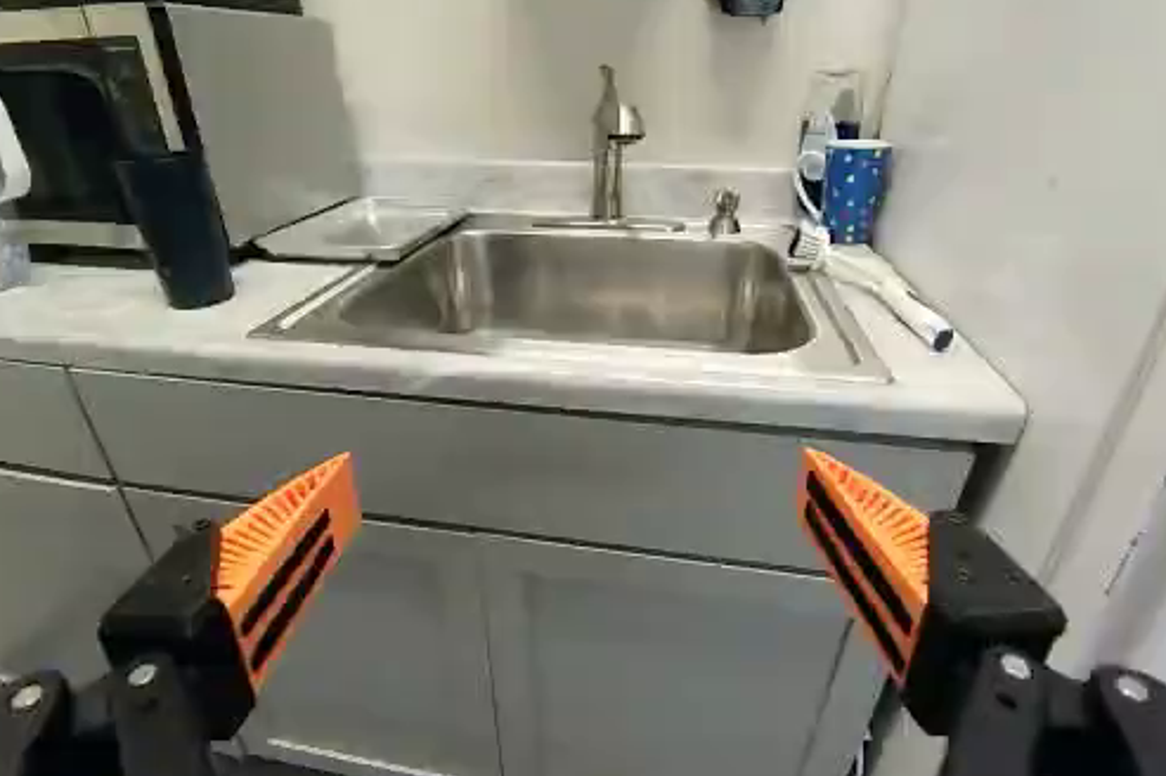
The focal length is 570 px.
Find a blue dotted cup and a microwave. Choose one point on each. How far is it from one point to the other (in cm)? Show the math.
Blue dotted cup: at (852, 164), depth ≈ 79.4 cm
Microwave: at (102, 83), depth ≈ 67.0 cm
Difference in the image plane ≈ 96.1 cm
Depth difference = 79.4 - 67.0 = 12.4 cm
Distance = sqrt(difference in the image plane^2 + depth difference^2) = sqrt(96.1^2 + 12.4^2) = 96.9 cm
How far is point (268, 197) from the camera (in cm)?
83.6
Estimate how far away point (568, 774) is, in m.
0.80
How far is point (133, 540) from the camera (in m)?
0.73
